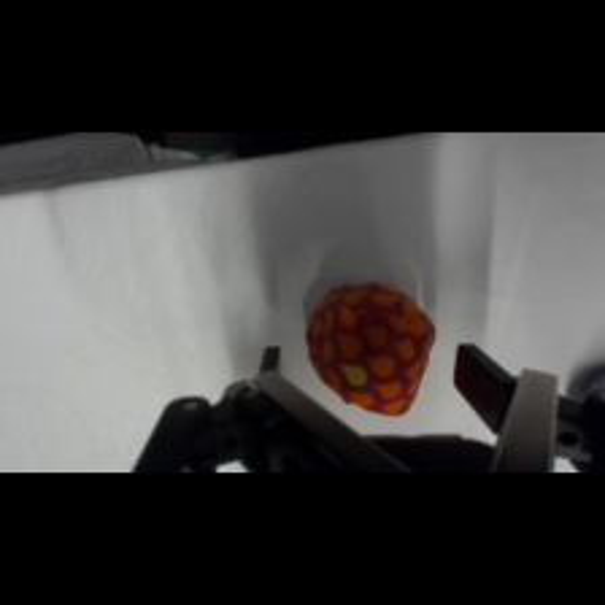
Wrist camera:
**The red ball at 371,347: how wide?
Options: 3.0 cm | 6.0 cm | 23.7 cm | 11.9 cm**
6.0 cm

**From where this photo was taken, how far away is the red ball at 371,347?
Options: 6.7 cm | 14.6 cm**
14.6 cm

